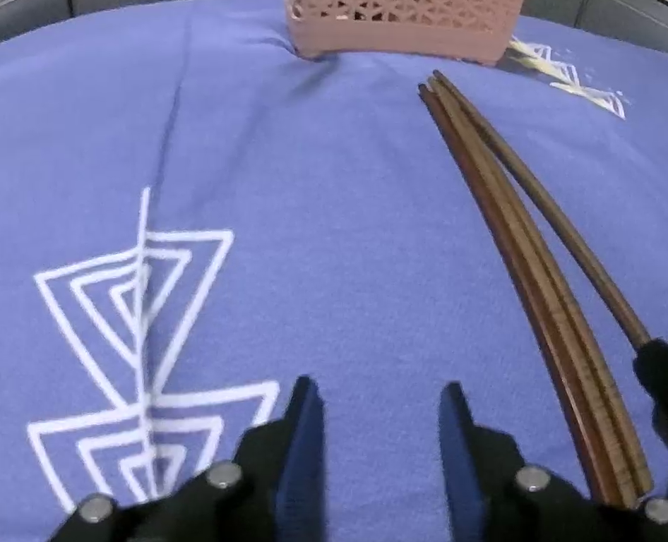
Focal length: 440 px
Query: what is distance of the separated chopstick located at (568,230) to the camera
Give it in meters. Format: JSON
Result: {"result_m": 0.177}
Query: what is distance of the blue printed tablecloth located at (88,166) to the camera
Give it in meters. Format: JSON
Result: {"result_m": 0.186}
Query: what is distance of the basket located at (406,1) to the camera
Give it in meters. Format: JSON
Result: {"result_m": 0.238}
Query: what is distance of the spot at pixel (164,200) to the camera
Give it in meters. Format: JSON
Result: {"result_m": 0.174}
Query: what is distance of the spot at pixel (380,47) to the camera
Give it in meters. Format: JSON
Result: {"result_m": 0.264}
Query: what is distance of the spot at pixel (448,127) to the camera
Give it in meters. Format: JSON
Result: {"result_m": 0.213}
